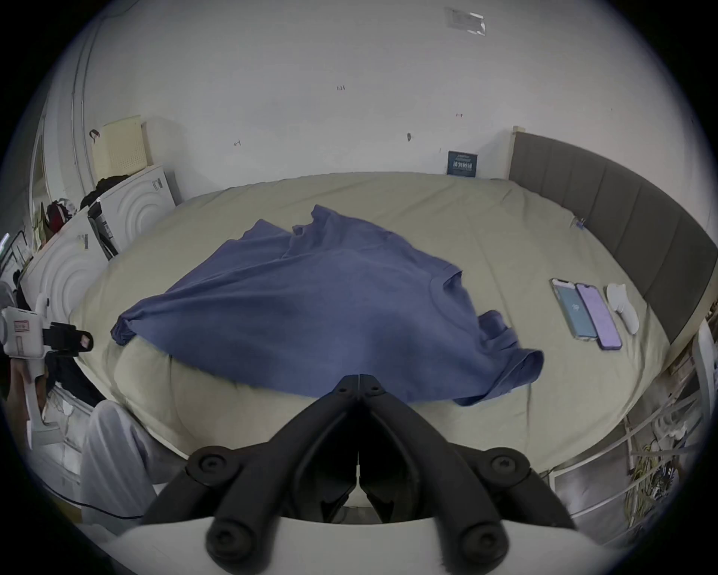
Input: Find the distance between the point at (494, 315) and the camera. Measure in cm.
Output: ~24.6 cm
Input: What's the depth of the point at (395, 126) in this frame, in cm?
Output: ~88.6 cm
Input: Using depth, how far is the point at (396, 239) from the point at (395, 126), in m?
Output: ~0.895 m
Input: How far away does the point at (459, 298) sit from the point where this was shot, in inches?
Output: ~11.2 in
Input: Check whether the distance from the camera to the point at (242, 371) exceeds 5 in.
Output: yep
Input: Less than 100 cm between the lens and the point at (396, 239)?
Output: yep
